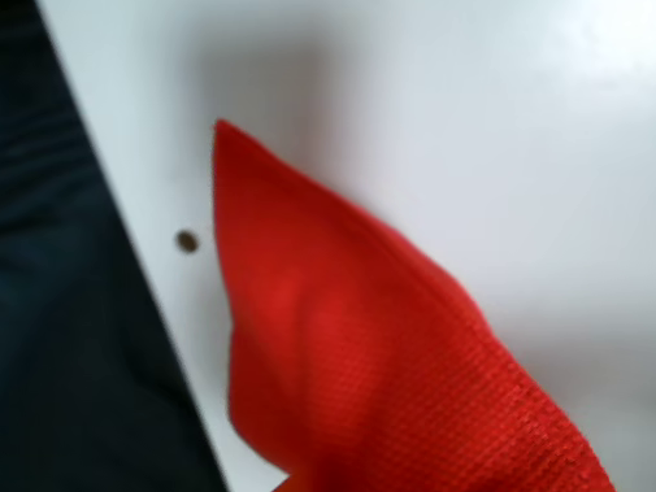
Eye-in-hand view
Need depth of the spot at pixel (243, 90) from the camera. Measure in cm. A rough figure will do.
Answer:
15 centimetres
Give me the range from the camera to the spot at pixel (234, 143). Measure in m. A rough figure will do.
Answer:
0.15 metres
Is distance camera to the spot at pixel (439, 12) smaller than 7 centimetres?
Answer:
no
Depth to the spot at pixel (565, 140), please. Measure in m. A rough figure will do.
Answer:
0.13 metres
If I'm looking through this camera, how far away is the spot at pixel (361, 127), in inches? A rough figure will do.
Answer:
6 inches
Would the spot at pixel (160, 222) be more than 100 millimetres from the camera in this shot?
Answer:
yes
